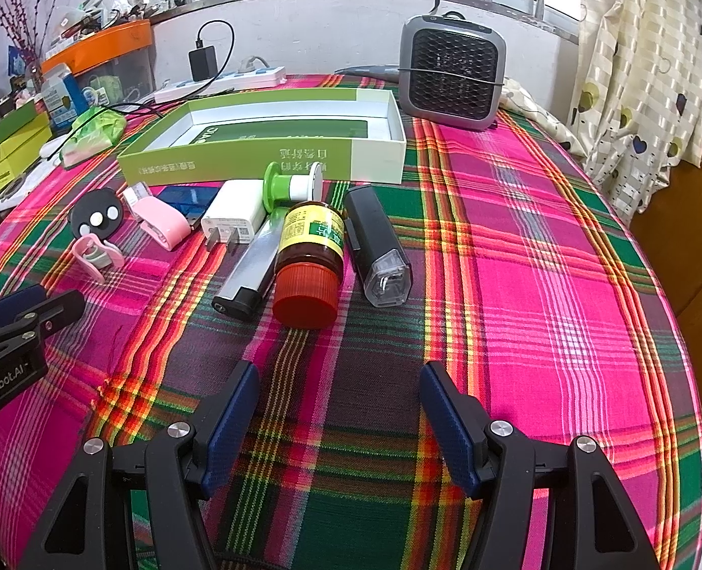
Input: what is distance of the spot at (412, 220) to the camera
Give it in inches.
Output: 7.5 in
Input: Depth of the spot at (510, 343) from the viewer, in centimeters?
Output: 13.4 cm
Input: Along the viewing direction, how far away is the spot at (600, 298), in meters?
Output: 0.154 m
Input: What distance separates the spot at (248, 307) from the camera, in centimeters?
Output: 13.5 cm
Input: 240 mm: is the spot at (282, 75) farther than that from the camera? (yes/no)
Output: Yes
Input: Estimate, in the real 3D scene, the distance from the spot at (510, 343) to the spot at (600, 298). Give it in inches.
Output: 3.5 in
